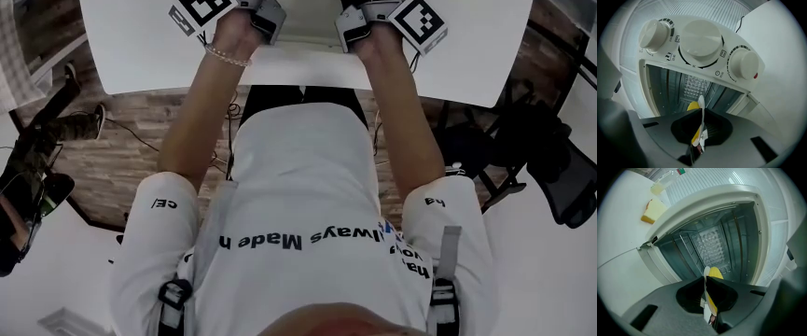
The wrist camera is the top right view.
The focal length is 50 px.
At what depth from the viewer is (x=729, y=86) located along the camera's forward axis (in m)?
0.077

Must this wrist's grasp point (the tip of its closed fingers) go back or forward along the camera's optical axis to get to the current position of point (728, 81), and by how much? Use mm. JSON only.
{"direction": "back", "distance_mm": 38}

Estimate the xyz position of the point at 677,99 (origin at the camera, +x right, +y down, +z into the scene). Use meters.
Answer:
(-0.175, 0.111, 0.318)

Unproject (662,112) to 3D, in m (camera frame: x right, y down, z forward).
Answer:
(-0.155, 0.112, 0.144)

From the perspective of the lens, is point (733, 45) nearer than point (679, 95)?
Yes

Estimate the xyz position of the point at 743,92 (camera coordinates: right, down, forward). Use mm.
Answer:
(90, 19, 89)

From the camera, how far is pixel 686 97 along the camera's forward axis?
14.86 inches

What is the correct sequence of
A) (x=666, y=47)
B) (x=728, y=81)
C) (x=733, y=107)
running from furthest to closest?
(x=733, y=107), (x=728, y=81), (x=666, y=47)

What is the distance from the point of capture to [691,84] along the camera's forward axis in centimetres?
33.6

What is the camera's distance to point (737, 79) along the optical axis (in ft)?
0.224

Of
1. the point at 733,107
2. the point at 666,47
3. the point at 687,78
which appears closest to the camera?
the point at 666,47

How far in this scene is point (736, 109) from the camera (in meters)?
0.117

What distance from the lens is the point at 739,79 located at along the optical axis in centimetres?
6.8

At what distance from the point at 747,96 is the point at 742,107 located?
4.2cm

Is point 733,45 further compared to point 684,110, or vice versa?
point 684,110

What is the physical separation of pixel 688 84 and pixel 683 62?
0.291m

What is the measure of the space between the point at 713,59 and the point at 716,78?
0.026 meters

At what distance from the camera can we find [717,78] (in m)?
0.067

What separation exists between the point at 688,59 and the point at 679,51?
13 millimetres

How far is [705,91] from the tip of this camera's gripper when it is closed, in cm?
26.1

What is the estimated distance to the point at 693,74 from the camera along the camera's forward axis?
66 mm

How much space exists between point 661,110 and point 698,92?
0.275 metres

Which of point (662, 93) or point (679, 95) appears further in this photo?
point (679, 95)

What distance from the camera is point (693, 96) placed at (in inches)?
15.31

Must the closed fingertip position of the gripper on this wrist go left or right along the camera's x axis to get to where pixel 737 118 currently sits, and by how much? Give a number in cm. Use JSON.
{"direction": "right", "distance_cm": 5.6}

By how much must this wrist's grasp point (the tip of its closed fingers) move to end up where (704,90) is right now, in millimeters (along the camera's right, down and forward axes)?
(17, -1, 264)

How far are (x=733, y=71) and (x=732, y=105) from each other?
106 mm
